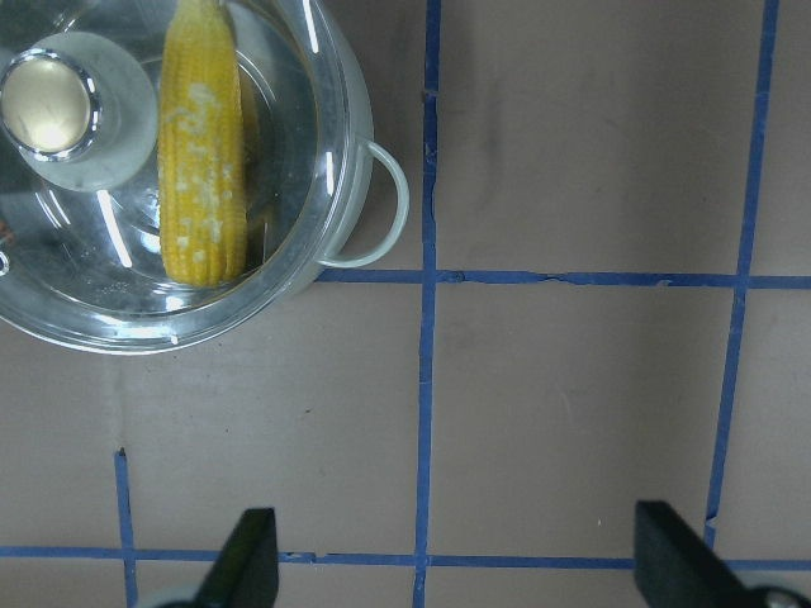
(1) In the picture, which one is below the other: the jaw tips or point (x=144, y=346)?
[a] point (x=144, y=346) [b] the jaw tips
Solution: [b]
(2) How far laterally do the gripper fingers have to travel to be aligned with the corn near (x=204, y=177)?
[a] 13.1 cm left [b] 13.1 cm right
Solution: [a]
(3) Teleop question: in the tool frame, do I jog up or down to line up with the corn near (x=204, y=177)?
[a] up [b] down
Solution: [a]
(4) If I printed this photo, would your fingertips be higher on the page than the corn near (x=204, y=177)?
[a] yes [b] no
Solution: [b]
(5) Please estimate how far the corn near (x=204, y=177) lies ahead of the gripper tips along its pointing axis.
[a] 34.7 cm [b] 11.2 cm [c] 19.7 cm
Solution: [c]
